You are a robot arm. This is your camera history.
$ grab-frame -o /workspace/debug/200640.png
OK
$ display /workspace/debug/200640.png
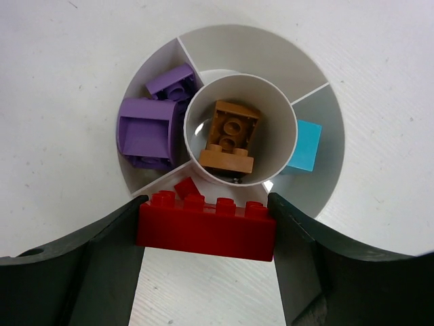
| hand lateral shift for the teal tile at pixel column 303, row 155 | Right: 6.1cm. |
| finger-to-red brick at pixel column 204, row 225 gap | 2.9cm. |
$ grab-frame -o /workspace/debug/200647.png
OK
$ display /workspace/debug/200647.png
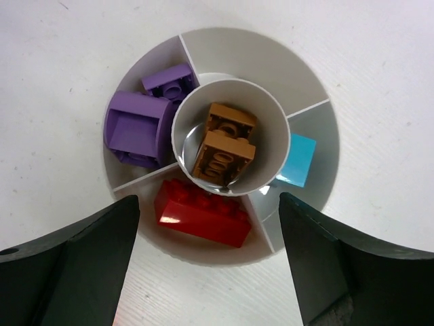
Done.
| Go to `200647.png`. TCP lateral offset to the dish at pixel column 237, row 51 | Right: 1.9cm. |
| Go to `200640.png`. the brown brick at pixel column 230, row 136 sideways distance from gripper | Right: 1.4cm. |
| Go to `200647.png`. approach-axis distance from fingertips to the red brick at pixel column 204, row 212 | 0.7cm. |
